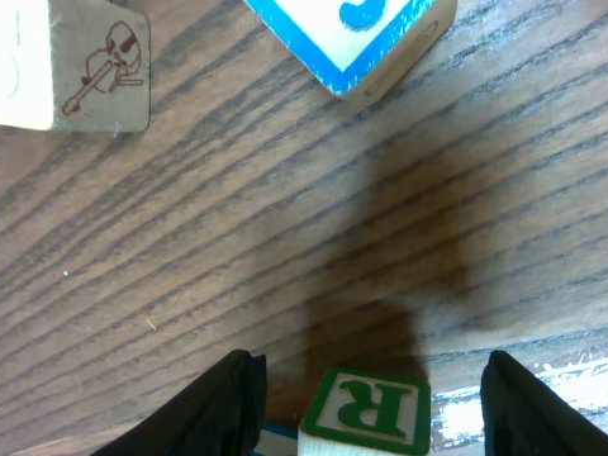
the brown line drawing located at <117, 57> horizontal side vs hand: left
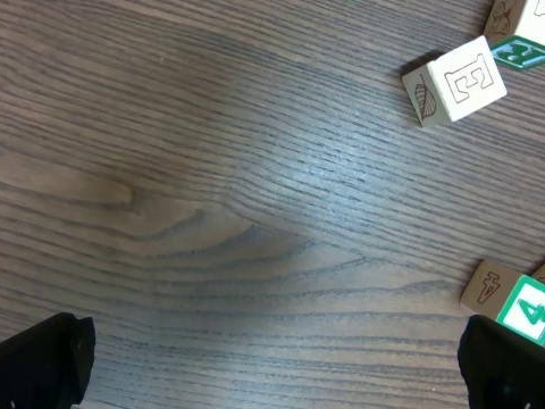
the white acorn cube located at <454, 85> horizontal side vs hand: right
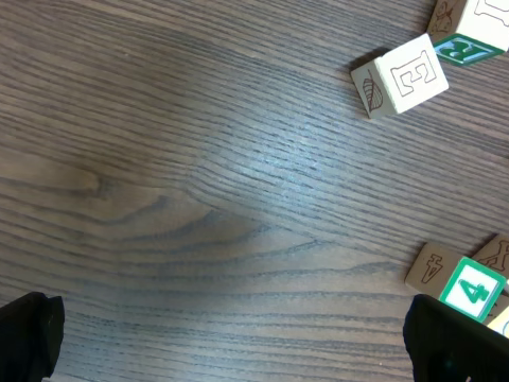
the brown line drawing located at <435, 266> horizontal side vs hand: right
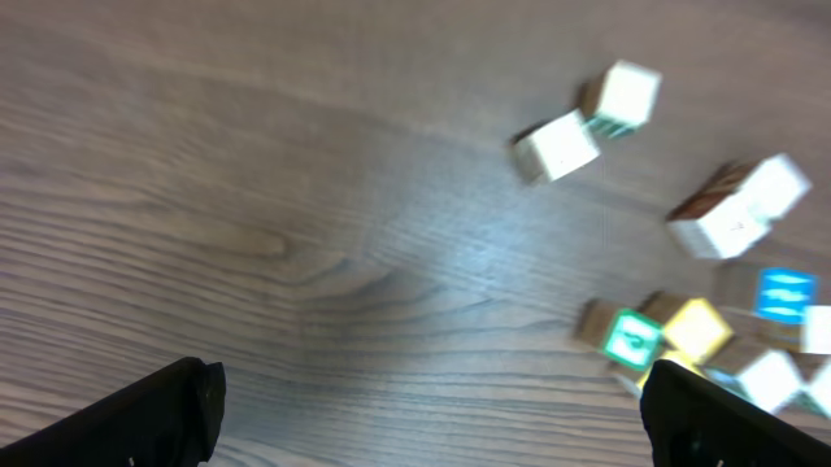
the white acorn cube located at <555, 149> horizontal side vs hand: right
